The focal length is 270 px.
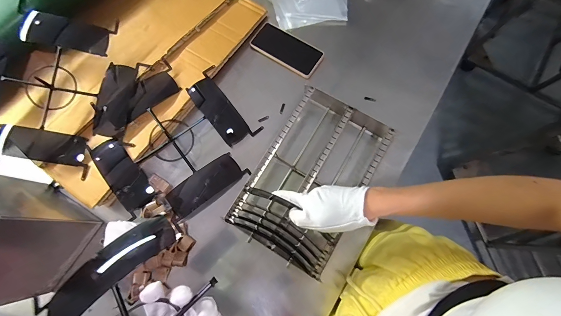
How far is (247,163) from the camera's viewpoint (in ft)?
1.864

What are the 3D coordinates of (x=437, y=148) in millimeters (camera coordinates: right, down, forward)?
(806, -49, 1411)

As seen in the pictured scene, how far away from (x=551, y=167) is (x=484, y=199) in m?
1.368

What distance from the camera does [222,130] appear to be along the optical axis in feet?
2.222

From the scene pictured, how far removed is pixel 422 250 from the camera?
1.317 ft

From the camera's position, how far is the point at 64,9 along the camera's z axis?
589mm

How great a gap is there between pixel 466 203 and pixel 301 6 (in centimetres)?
54.2

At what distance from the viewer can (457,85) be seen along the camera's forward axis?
1.551 m

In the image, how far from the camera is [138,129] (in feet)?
1.846

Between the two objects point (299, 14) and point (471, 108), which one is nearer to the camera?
point (299, 14)

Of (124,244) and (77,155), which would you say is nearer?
(124,244)

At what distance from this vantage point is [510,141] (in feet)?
5.216

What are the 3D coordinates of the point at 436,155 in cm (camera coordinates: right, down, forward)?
(80.0, -1.1, 140.6)

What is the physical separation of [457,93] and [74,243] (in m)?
1.829

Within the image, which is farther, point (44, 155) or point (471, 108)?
point (471, 108)

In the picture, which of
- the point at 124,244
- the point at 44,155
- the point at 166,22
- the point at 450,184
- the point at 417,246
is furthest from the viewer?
the point at 166,22

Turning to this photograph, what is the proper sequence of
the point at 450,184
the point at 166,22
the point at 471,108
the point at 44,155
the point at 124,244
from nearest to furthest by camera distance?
the point at 450,184 → the point at 124,244 → the point at 44,155 → the point at 166,22 → the point at 471,108

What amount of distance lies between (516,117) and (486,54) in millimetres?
388

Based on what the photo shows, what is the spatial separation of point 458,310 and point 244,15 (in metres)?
0.663

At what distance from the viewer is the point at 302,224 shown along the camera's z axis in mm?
388

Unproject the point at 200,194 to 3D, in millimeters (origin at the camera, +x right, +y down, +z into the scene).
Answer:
(-183, 84, 631)

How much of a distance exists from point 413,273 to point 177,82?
0.557 metres

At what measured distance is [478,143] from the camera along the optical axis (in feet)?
4.610
